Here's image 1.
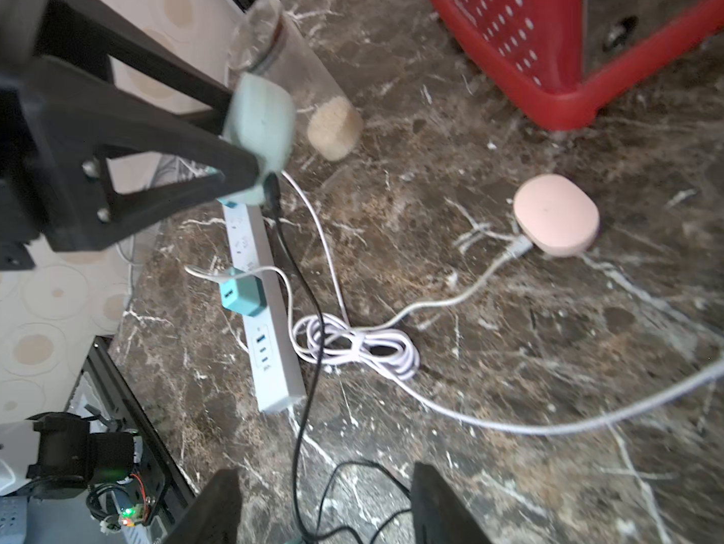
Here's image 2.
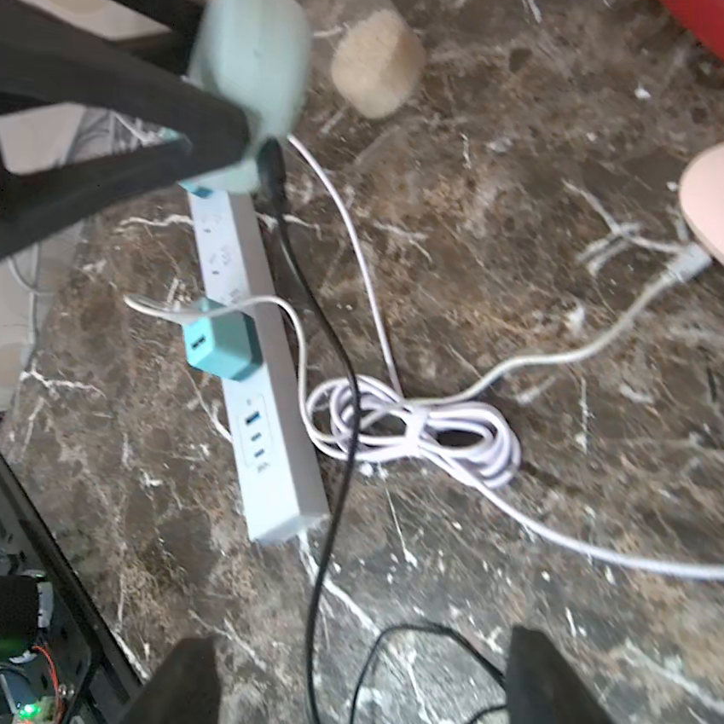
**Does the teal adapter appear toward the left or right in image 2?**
left

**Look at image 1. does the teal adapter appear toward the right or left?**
left

